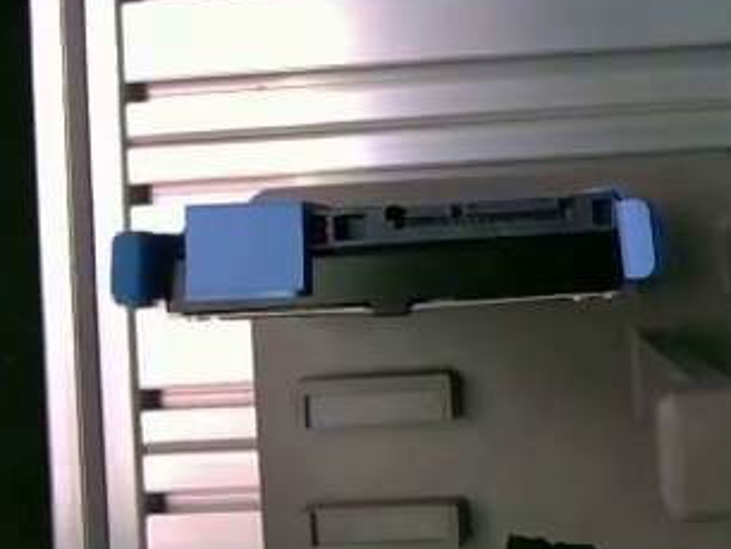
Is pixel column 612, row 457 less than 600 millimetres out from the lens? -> Yes.
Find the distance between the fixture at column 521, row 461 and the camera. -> About 34.8 centimetres from the camera.
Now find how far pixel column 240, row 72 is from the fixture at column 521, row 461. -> Estimated: 18.3 centimetres.
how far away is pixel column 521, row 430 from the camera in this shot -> Roughly 34.8 centimetres from the viewpoint.
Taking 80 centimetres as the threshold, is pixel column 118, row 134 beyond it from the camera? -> No.
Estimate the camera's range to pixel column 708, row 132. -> Approximately 33.8 centimetres.
